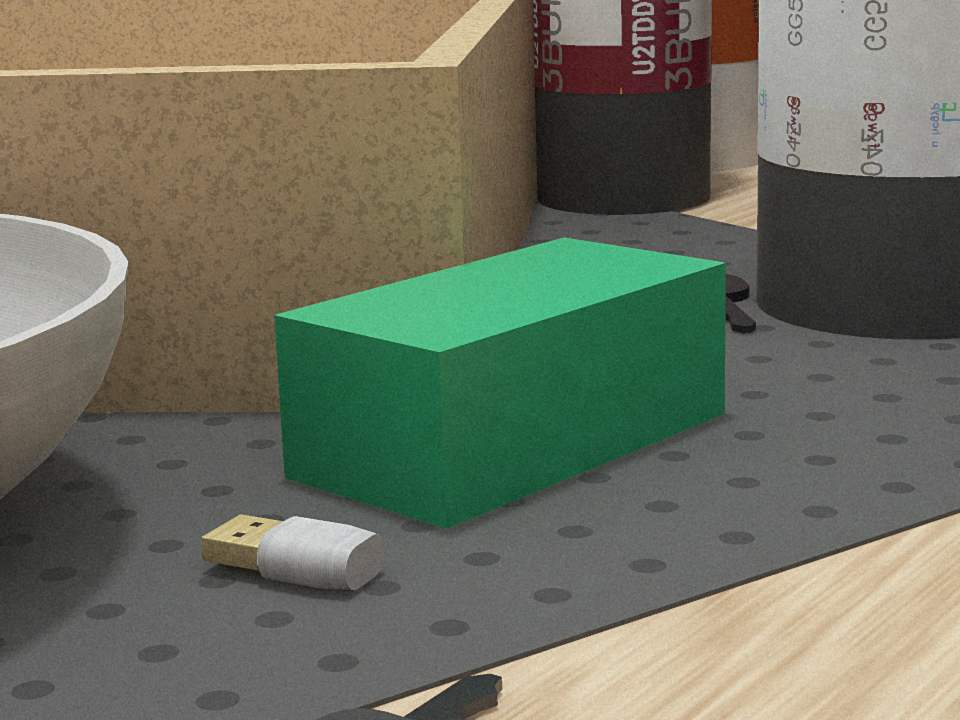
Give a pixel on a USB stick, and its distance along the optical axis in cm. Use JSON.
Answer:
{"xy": [298, 551], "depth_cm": 29.8}

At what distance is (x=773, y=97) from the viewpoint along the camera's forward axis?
449mm

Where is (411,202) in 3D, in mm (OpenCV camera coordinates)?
(-15, -33, 382)

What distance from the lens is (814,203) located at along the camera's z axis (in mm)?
441

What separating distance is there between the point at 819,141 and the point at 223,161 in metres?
0.147

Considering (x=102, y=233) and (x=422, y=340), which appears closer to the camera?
(x=422, y=340)

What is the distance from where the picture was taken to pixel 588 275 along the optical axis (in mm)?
370

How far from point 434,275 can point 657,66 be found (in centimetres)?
23.5

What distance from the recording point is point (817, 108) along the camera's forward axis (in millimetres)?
435

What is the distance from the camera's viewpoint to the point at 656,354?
36.4 cm

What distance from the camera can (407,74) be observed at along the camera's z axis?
0.375m

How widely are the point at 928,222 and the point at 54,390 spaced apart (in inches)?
8.98

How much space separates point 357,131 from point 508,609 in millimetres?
129

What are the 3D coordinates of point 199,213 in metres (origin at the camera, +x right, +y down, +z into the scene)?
(-0.060, -0.032, 0.387)

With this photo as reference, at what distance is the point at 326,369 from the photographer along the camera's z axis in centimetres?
33.9

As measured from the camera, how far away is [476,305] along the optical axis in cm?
34.8

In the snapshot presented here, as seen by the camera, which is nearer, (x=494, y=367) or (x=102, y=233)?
(x=494, y=367)
